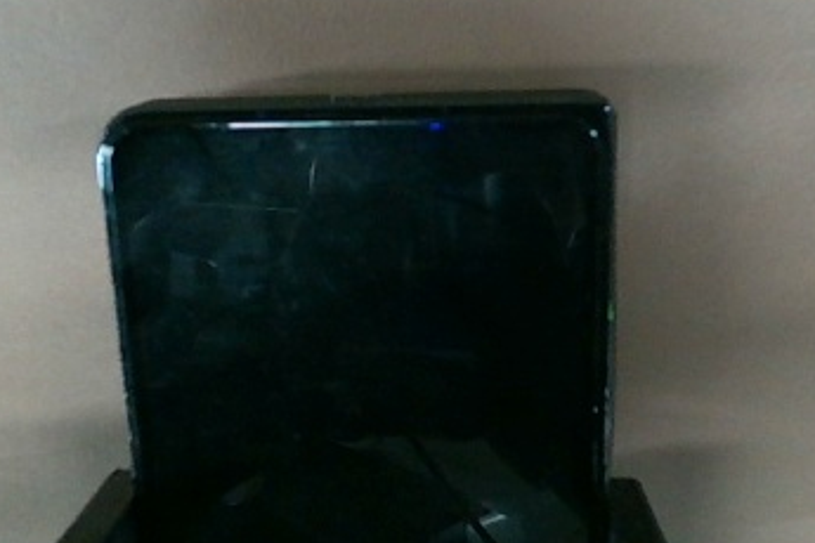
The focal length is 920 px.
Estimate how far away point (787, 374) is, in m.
0.15
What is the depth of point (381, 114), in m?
0.12
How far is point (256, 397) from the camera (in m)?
0.13
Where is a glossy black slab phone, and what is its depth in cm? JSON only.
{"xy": [364, 282], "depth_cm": 12.6}
